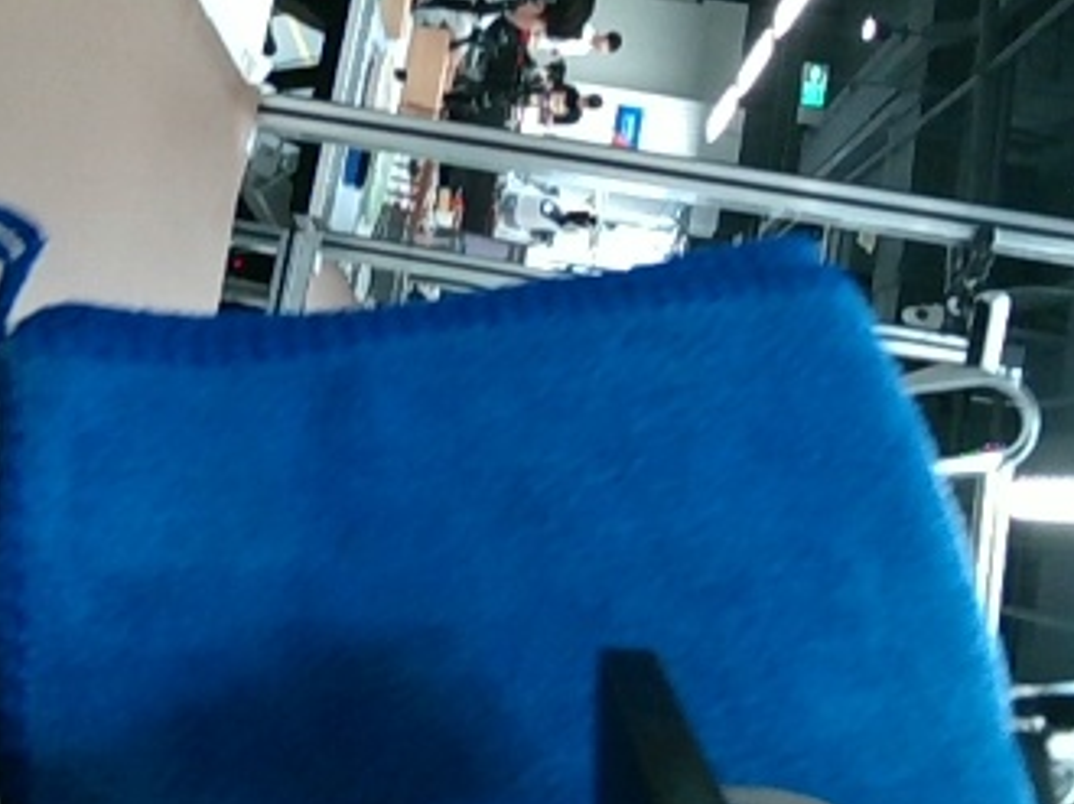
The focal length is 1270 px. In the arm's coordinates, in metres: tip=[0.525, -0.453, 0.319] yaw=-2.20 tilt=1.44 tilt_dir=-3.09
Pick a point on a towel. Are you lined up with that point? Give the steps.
Towel: at (463, 574)
Spot straight below the gripper: (292, 741)
Offset right in the picture ≈ 0.026 m
Offset up in the picture ≈ 0.004 m
Picture right, in the arm's axes = (cos(yaw), sin(yaw)) = (cos(-2.20), sin(-2.20)) = (-0.589, -0.808)
Picture up, in the arm's axes = (-sin(yaw), cos(yaw)) = (0.808, -0.589)
Move = offset right * picture right + offset up * picture up = 0.026 * (-0.589, -0.808) + 0.004 * (0.808, -0.589) = (-0.012, -0.023) m
New position = tip + move = (0.525, -0.453) + (-0.012, -0.023) = (0.513, -0.476) m
Distance to move = sqrt((-0.012)^2 + (-0.023)^2) = 0.026 m
Lined up (within 0.02 m)? 0.026 >= 0.02, so no
